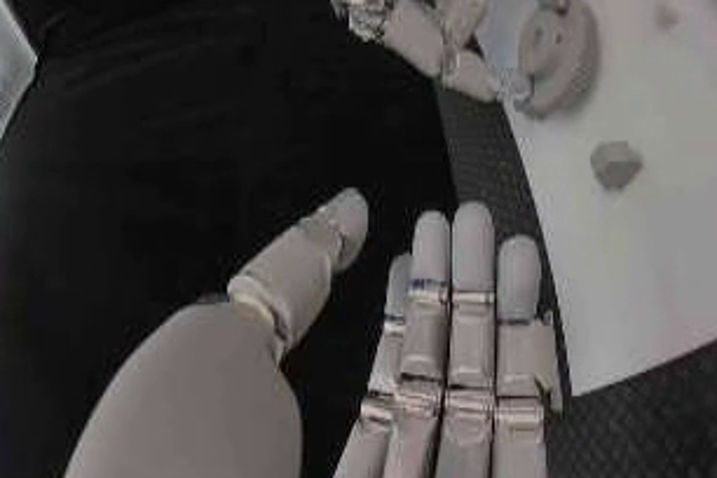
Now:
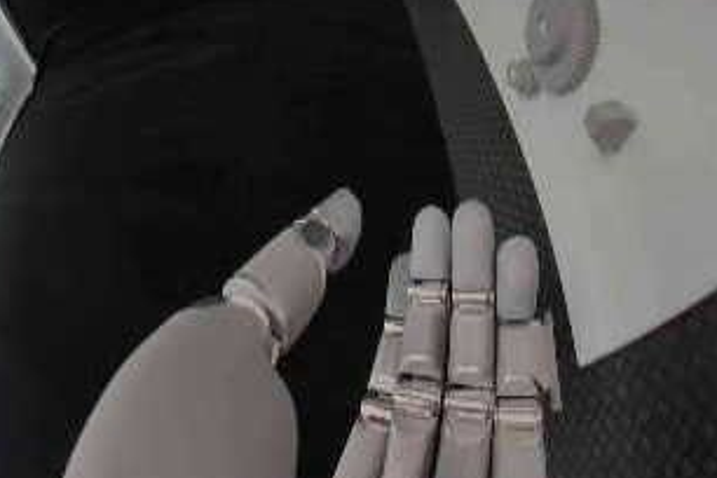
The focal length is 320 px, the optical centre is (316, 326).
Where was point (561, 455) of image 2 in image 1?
[553, 476]
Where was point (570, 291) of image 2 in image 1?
[568, 322]
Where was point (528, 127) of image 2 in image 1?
[532, 149]
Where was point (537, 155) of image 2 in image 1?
[541, 179]
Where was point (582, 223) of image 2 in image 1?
[582, 254]
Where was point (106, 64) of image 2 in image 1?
[107, 55]
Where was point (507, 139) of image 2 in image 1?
[511, 156]
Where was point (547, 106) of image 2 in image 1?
[550, 130]
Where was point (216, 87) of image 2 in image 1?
[218, 81]
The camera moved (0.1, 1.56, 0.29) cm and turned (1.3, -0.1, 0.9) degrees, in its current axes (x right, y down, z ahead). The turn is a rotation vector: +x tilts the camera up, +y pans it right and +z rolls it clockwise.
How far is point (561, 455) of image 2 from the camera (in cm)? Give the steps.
In image 1: (553, 476)
Lens distortion: too large to triangulate
Depth ≈ 18.0 cm
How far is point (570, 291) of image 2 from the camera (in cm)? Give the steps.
In image 1: (568, 322)
Lens distortion: too large to triangulate
Depth ≈ 16.3 cm
